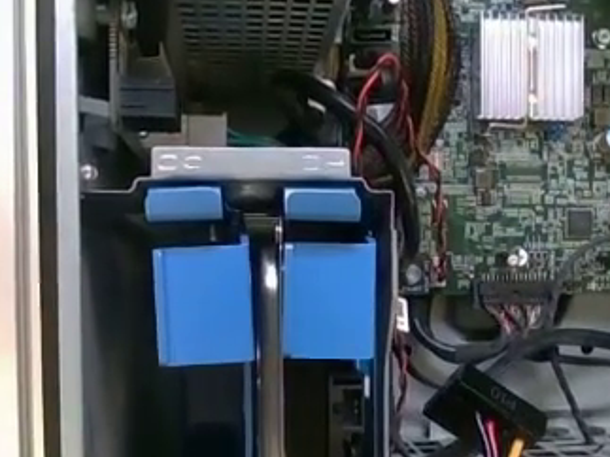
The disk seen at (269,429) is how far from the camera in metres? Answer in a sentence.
It's about 0.172 m away.
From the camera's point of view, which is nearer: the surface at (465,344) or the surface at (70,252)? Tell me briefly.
The surface at (70,252).
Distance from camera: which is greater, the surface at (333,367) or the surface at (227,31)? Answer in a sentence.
The more distant is the surface at (227,31).
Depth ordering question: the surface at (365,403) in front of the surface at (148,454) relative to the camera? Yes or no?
Yes
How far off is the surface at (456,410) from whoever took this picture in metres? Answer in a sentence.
It's roughly 0.167 m from the lens.
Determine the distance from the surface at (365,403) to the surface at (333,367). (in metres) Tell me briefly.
approx 0.011 m
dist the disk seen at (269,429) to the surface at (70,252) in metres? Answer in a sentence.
I'd say 0.061 m.
